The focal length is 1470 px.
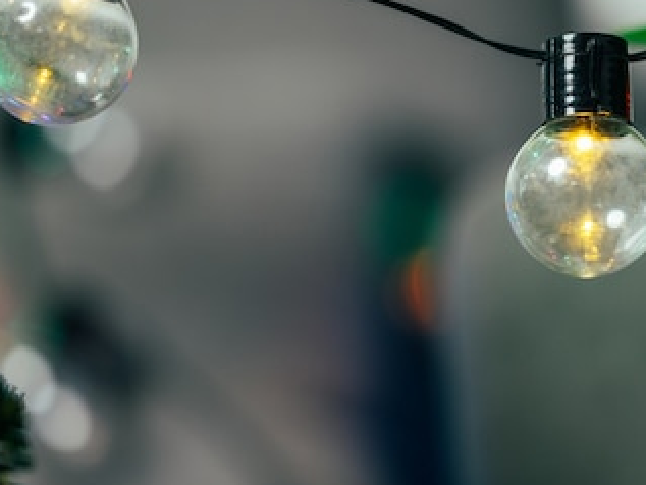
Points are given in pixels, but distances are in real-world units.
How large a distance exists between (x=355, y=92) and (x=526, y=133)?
14cm

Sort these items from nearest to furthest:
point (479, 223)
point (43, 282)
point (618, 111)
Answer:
point (618, 111) < point (479, 223) < point (43, 282)

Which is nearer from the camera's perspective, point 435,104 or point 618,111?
point 618,111

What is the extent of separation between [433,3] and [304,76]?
0.12 meters

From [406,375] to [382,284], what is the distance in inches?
3.0

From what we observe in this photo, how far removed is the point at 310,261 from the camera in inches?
46.2

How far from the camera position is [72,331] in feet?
4.08

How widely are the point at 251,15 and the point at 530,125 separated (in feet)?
0.84

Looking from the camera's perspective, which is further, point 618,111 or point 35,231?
point 35,231

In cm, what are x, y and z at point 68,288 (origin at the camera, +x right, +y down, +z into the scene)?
(-21, 4, 124)

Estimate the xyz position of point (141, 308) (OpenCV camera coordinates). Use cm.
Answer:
(-15, 5, 122)

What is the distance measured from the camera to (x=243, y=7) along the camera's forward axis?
124 cm

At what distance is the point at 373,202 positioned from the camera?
1165 millimetres

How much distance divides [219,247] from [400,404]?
20 centimetres

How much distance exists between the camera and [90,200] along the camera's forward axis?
1.24 m

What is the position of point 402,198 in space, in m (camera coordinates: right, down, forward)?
(0.06, -0.04, 1.18)

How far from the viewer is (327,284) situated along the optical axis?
46.0 inches

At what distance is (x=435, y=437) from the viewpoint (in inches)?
44.6

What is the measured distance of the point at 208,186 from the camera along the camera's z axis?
1204 millimetres

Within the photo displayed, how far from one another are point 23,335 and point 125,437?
131 mm

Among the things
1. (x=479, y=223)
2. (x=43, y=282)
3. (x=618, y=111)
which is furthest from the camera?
(x=43, y=282)

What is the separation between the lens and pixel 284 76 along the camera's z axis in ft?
3.93

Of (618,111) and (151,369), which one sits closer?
(618,111)
